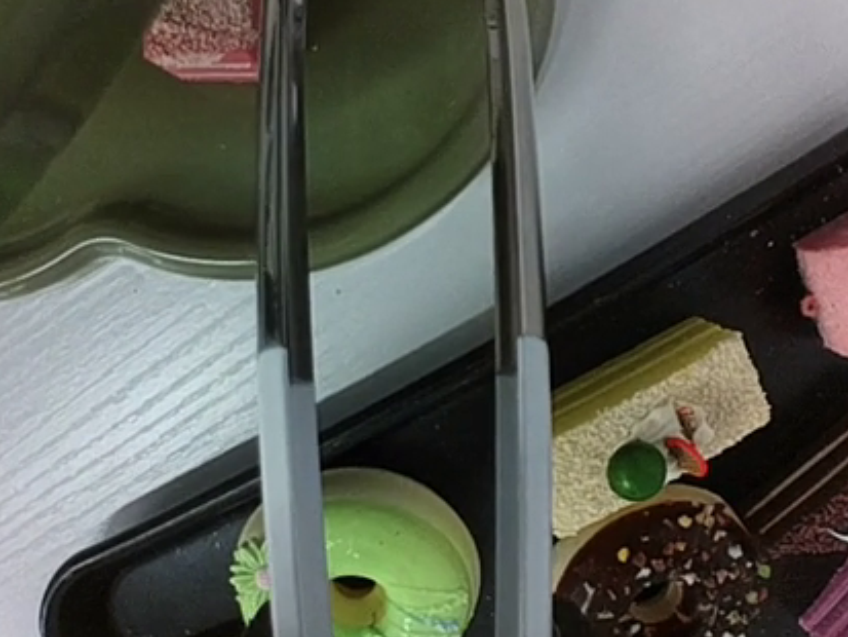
[request] Seen by the camera, which item is not farther right, the cream slice at (664, 405) or the green doughnut at (366, 568)?
1: the green doughnut
2: the cream slice
[reply] 1
[request] In this frame rotated by 180 degrees, is the green doughnut at (366, 568) to the right or left of the cream slice at (664, 405)?
1: left
2: right
[reply] 2
[request] Which way, right or left, is the correct direction to pan the camera to centre the chocolate doughnut at (664, 590)?
1: right
2: left
[reply] 1
[request] Say the chocolate doughnut at (664, 590) is blown rightward. Does it drift toward the edge or the middle of the image?
1: the edge
2: the middle
[reply] 1
